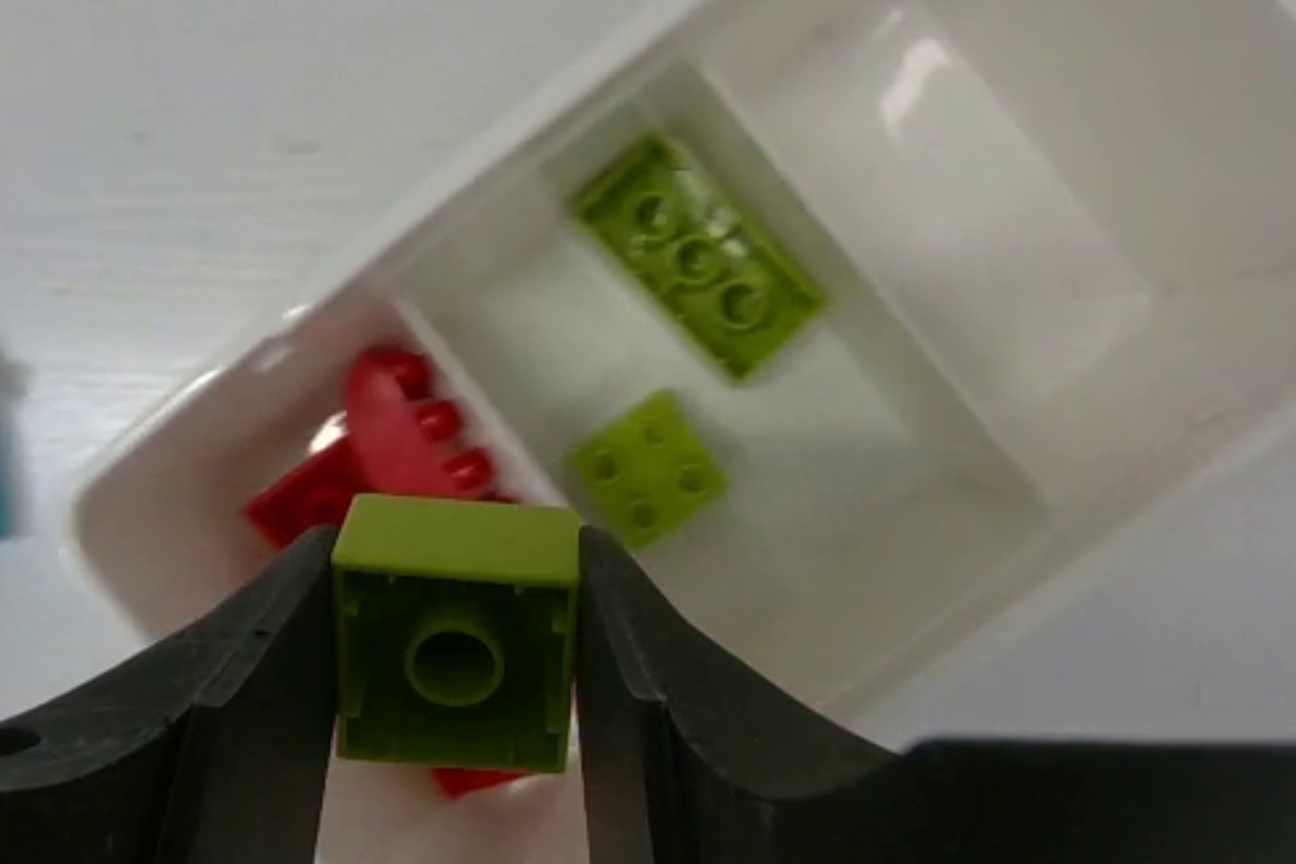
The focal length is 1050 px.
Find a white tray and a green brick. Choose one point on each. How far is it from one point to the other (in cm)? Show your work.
White tray: pixel (1028, 78), depth: about 27.5 cm
Green brick: pixel (454, 593), depth: about 13.3 cm
Gap in the image plane: about 18.4 cm
Depth gap = 27.5 - 13.3 = 14.2 cm
Straight-line distance = sqrt(gap in the image plane^2 + depth gap^2) = sqrt(18.4^2 + 14.2^2) = 23.2 cm
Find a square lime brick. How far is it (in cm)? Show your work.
Location: (649, 473)
Edge pixels: (597, 506), (697, 439)
Size in pixels = sqrt((697 - 597)^2 + (506 - 439)^2) = 120 px
True size: about 3.2 cm
Distance from the camera = focal length * true size / size in pixels = 1050 * 3.2 / 120 = 28.0 cm
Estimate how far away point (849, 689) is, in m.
0.219
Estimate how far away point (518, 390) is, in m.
0.299
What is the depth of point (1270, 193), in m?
0.231
